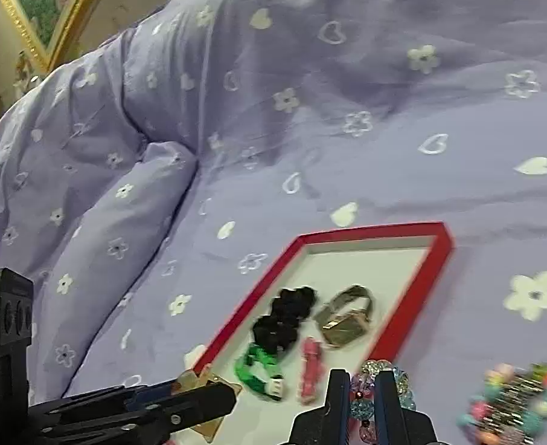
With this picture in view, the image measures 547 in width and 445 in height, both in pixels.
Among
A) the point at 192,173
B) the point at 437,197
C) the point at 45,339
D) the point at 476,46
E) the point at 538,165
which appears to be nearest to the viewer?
the point at 538,165

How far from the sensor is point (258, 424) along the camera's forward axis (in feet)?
0.932

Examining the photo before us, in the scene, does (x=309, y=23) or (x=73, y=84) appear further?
(x=73, y=84)

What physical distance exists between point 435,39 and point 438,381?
0.442 metres

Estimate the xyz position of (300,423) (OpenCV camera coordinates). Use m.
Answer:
(0.005, 0.050, 0.084)

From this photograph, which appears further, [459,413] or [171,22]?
[171,22]

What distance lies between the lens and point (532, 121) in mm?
331

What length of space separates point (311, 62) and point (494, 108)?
29.0 cm

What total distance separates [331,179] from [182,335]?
11.87 inches

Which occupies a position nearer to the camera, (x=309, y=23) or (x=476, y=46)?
(x=476, y=46)

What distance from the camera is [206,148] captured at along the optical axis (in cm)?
83.3

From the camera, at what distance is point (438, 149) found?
0.406 metres

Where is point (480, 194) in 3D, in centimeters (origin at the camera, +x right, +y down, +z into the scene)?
(19.6, -3.2, 31.7)

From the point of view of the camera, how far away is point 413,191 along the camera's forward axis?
0.395m

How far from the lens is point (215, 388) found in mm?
193

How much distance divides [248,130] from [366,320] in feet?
1.608

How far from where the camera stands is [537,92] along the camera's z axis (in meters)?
0.347

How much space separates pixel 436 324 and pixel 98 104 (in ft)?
3.362

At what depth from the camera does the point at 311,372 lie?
281 mm

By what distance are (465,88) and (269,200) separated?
1.134ft

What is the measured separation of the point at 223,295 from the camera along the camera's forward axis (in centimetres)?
49.7

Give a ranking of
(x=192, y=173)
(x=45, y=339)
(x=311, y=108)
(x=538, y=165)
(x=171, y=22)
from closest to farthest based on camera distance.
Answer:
(x=538, y=165), (x=311, y=108), (x=45, y=339), (x=171, y=22), (x=192, y=173)

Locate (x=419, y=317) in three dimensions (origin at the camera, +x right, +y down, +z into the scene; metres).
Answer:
(0.113, 0.073, 0.266)
